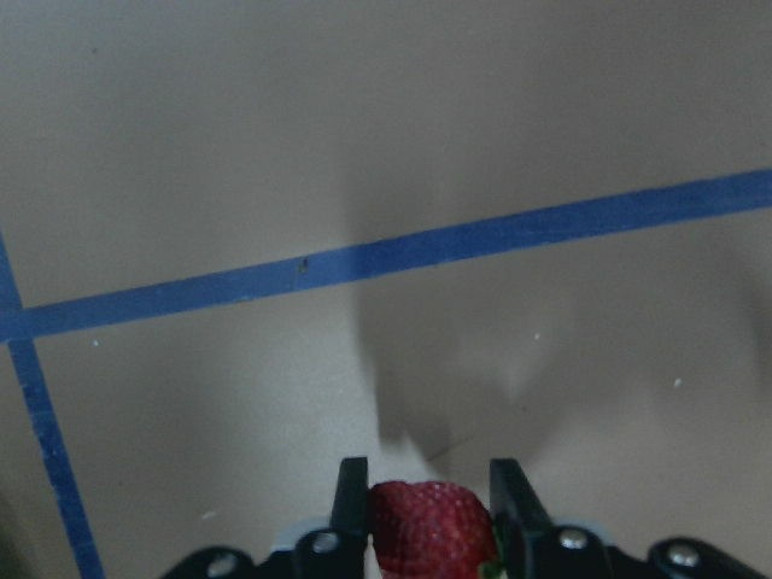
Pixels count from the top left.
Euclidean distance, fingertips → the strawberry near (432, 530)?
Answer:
Approximately 2.7 centimetres.
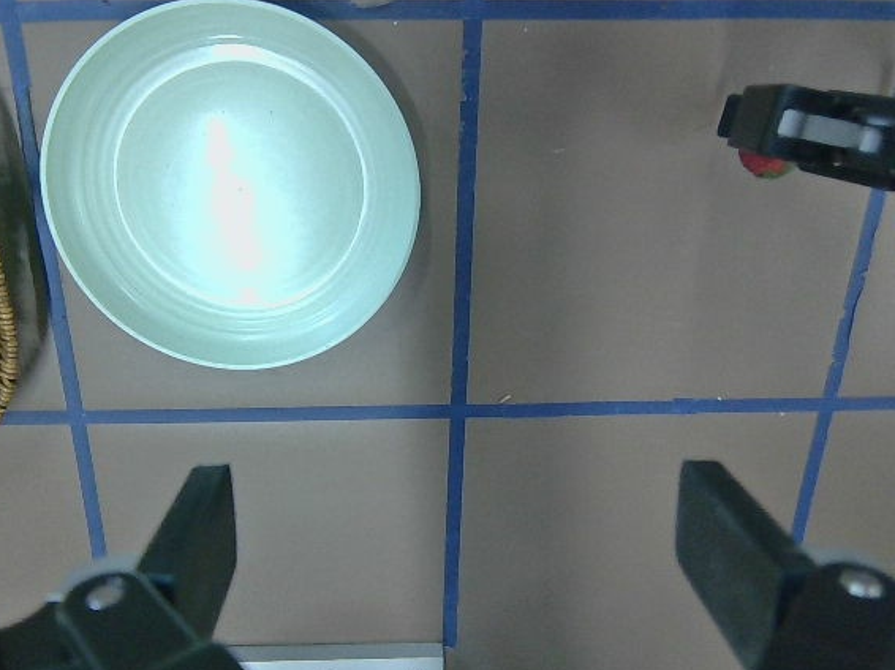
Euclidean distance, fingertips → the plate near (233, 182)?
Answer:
Approximately 28.5 centimetres.
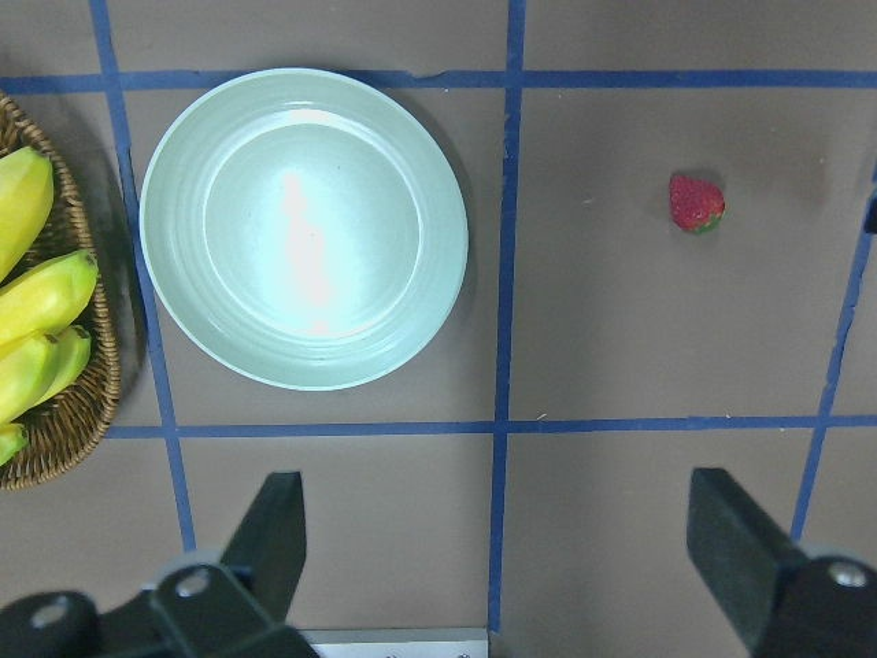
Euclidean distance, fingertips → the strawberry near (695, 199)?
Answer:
Approximately 29.1 centimetres.
